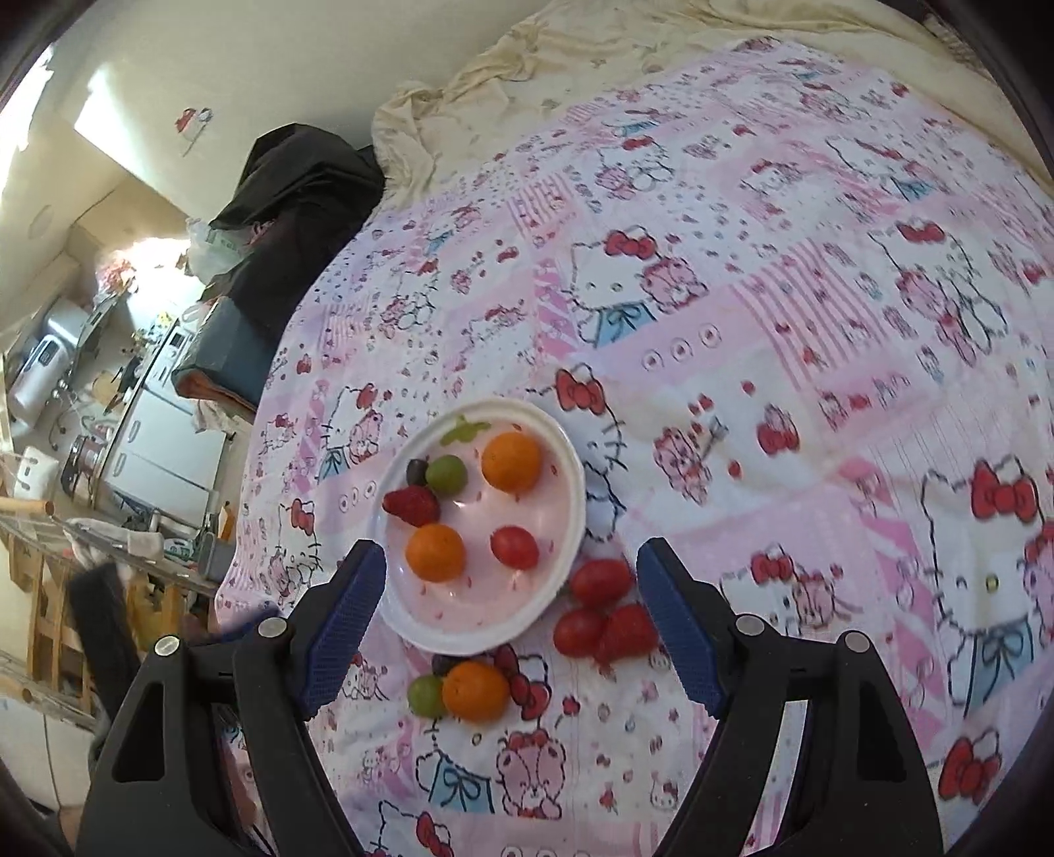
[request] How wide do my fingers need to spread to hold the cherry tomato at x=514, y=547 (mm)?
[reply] 32 mm
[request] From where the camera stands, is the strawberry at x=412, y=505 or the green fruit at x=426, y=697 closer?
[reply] the green fruit
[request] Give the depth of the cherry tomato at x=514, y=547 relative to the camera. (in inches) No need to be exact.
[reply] 10 in
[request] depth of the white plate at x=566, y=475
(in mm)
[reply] 267 mm
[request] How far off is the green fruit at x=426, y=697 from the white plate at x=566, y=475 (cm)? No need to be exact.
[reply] 18 cm
